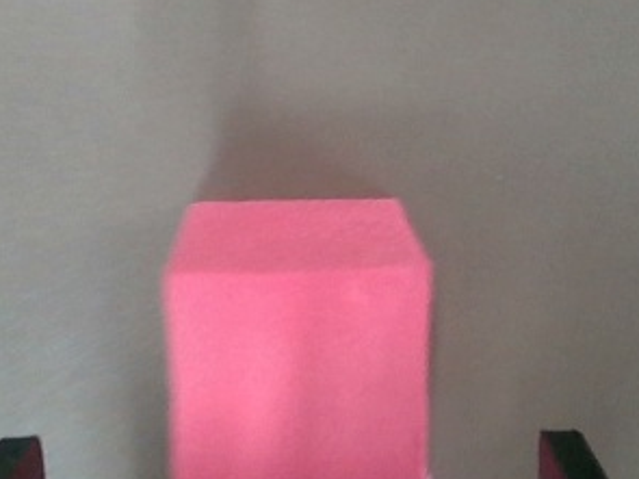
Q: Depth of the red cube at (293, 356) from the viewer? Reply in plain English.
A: The red cube at (293, 356) lies at roughly 0.193 metres from the camera.
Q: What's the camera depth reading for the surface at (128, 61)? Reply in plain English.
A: The distance between the lens and the surface at (128, 61) is 0.229 metres.
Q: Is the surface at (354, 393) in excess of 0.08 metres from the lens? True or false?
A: True.
